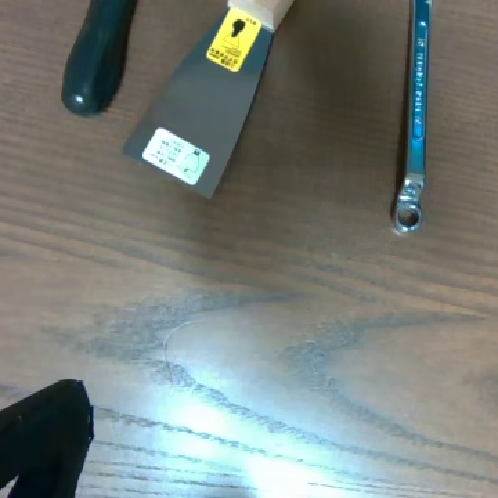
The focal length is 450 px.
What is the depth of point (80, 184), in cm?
22.8
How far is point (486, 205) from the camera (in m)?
0.251
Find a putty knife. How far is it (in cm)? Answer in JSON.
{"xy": [186, 136], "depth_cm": 22.7}
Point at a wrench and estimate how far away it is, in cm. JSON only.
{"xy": [407, 212], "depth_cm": 24.2}
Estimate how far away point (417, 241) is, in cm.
24.6
